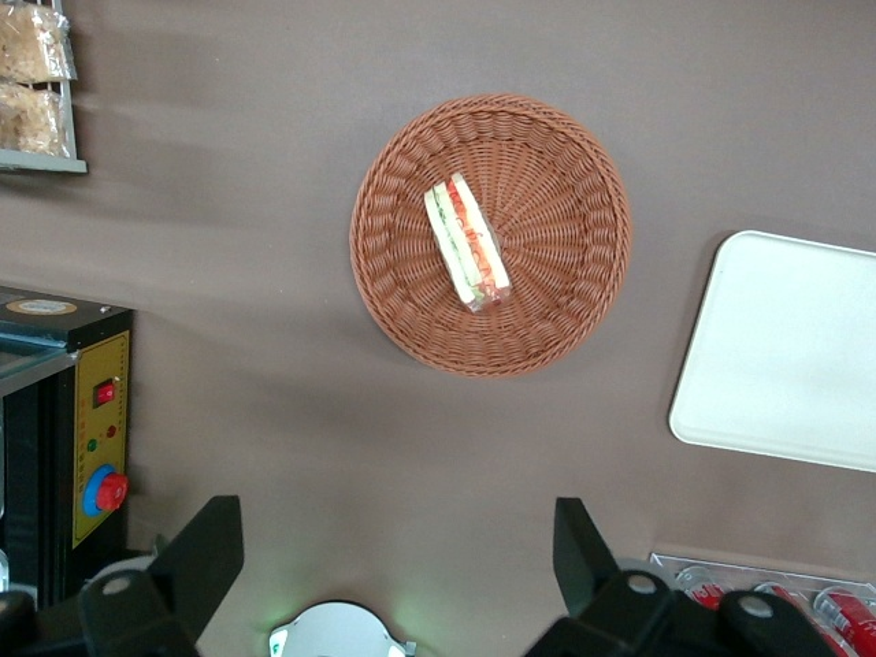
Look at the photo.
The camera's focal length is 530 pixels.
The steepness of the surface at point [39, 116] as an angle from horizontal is 15 degrees.
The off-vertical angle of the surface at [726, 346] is 89 degrees.
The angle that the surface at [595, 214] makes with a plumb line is 30 degrees.
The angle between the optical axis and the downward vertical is 13 degrees.
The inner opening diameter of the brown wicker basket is 27.3 cm.
